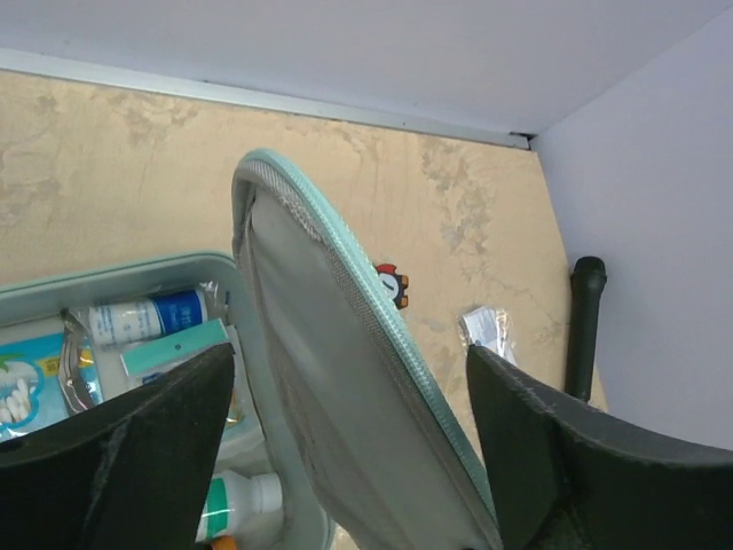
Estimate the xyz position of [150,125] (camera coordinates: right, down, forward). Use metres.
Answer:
(-0.213, -0.146, 0.423)

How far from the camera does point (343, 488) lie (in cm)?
21.1

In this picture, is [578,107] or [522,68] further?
[578,107]

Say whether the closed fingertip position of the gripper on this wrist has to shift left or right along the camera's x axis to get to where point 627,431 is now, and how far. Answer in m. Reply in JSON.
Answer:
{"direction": "right", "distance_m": 0.053}

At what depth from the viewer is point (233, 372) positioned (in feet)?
0.462

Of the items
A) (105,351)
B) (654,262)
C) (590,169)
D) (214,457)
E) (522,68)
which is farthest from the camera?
(590,169)

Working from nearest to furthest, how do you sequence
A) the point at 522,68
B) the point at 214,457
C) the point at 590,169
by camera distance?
the point at 214,457 → the point at 522,68 → the point at 590,169

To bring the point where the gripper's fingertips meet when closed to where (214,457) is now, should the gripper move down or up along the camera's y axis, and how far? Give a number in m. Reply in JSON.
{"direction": "down", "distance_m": 0.026}

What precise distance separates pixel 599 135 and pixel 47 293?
0.710m

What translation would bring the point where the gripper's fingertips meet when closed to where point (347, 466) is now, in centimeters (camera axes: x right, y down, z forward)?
(-0.3, 5.8, 4.7)

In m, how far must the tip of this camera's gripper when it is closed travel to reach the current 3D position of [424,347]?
0.375

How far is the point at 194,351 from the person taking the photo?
1.172 ft

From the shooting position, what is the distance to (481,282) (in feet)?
1.923

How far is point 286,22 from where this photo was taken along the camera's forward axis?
430 mm

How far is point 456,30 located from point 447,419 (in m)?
0.476

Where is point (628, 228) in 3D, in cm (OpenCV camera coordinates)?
(36.7, -7.2, 63.9)

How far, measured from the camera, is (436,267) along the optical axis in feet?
1.819

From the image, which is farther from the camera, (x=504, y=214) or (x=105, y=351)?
(x=504, y=214)

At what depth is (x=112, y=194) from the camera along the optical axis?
1.278ft

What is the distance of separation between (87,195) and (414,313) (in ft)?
1.122

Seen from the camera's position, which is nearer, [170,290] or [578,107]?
[170,290]

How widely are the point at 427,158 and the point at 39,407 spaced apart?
0.489m

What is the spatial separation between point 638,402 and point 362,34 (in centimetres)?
60.6

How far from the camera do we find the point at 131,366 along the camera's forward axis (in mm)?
337

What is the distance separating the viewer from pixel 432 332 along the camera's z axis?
0.525 metres

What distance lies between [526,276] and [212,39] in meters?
0.483

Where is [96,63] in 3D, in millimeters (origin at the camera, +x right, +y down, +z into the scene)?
(-263, -204, 418)
